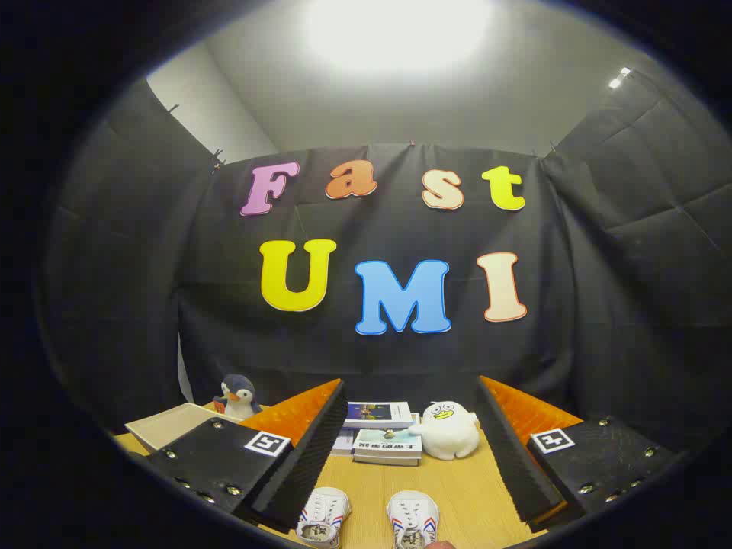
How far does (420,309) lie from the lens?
91.8 cm

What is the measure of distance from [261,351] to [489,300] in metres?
0.97

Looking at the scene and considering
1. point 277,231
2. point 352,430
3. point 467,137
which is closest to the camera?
point 352,430

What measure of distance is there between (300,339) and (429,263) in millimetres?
622

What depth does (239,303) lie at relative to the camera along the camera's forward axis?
3.329 feet

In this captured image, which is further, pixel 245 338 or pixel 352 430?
pixel 245 338

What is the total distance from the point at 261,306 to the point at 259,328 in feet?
0.34

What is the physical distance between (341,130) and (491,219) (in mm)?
2143

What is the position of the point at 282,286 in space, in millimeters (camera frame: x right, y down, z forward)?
(-354, 53, 1016)

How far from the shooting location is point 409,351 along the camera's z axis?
90.2cm

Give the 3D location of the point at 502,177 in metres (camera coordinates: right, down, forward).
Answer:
(0.624, -0.546, 0.977)

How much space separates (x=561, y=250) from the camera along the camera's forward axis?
801 millimetres

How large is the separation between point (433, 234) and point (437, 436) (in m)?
0.82

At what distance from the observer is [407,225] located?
3.287 feet

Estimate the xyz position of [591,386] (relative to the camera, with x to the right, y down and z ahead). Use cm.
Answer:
(78.1, 46.3, 52.8)

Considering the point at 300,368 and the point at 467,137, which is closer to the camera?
the point at 300,368

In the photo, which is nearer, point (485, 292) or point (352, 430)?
point (352, 430)

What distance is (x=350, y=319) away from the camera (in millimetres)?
961

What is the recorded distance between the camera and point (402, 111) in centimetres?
192.9

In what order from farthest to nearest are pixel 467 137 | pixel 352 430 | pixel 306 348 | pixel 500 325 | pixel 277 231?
1. pixel 467 137
2. pixel 277 231
3. pixel 306 348
4. pixel 500 325
5. pixel 352 430

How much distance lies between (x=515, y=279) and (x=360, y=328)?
0.65 meters

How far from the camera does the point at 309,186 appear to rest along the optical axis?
1.13 metres

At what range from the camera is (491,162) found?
1.01m
